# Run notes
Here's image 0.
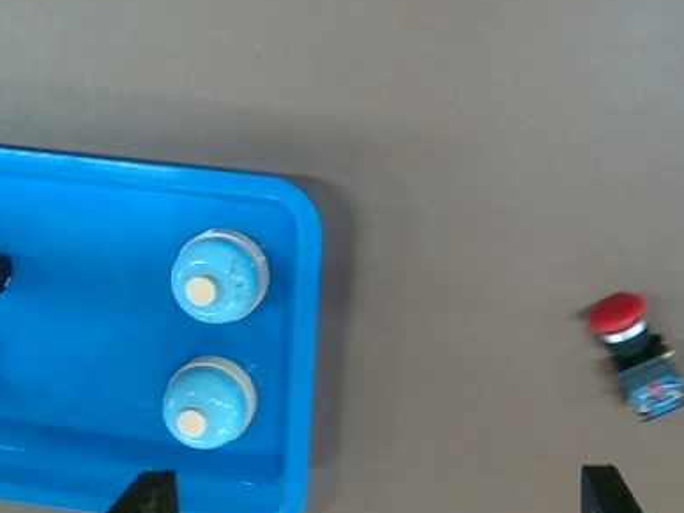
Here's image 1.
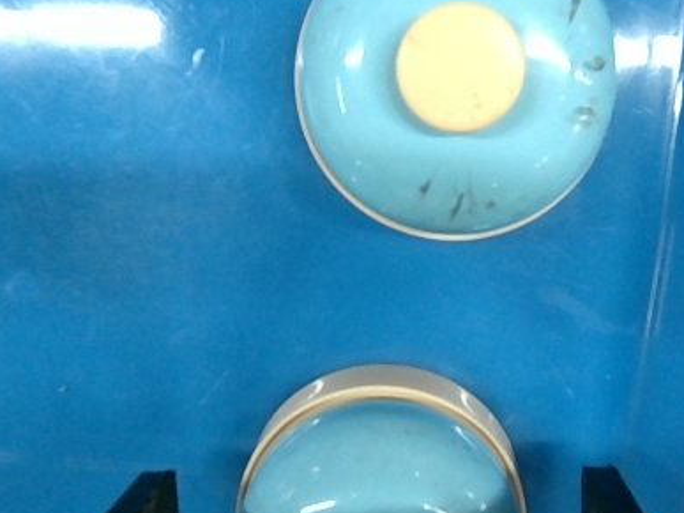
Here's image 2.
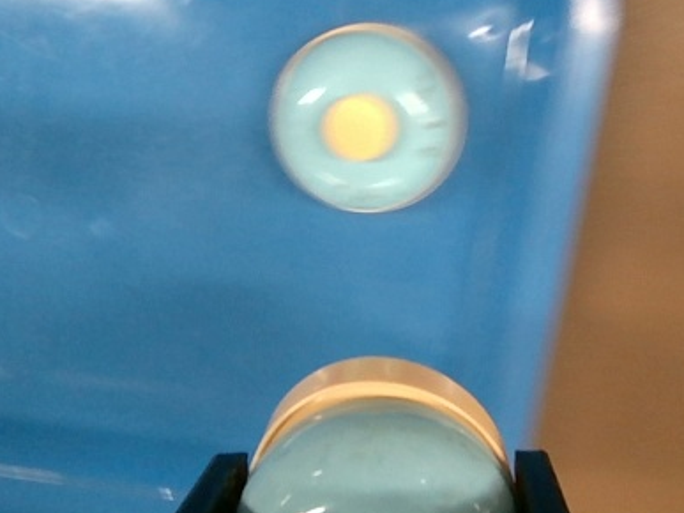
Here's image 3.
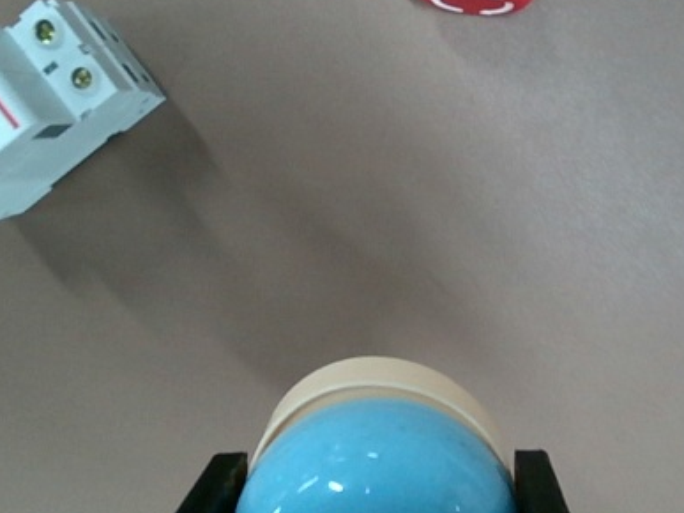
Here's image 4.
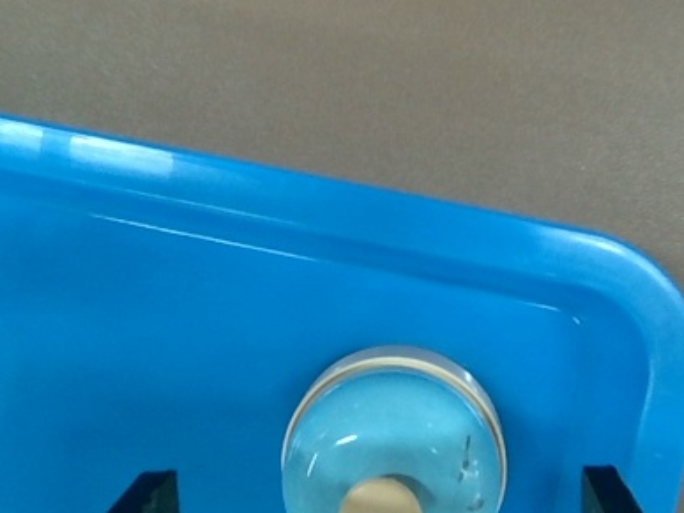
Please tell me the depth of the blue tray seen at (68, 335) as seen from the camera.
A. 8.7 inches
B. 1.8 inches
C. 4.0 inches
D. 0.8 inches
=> A.
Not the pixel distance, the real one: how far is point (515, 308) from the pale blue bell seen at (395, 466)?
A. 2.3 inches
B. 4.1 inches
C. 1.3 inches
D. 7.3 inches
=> A.
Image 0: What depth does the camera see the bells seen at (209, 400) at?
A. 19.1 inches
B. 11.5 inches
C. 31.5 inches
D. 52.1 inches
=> A.
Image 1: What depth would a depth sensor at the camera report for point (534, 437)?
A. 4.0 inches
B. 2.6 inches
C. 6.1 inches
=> C.
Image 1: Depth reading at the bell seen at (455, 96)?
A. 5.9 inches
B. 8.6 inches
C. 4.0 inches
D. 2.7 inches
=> C.
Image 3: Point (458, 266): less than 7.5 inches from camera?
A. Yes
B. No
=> B.
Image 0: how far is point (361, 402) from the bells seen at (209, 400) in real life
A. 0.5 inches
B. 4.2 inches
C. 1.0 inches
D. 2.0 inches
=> B.
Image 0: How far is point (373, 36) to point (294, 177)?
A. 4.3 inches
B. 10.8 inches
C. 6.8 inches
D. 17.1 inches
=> A.
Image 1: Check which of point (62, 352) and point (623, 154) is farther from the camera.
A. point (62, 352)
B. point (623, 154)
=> A.
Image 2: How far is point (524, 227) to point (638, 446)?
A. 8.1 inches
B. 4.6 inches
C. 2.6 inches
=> B.
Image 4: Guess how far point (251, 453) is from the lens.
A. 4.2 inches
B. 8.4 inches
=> B.
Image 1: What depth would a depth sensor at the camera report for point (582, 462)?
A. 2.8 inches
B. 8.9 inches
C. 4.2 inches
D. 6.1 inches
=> D.
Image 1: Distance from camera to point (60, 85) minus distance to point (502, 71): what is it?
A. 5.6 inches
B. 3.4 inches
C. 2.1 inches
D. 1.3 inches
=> C.
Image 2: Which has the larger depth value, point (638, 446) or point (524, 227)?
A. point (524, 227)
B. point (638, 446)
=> B.
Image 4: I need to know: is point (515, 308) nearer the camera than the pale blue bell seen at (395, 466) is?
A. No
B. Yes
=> A.
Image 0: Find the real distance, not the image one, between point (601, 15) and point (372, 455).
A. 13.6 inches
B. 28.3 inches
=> A.
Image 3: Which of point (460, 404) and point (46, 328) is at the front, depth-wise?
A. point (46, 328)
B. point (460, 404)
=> B.
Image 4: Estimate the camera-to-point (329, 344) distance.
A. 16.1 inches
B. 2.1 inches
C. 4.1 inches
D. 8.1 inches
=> D.
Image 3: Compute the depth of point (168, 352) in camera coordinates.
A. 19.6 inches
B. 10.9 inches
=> B.
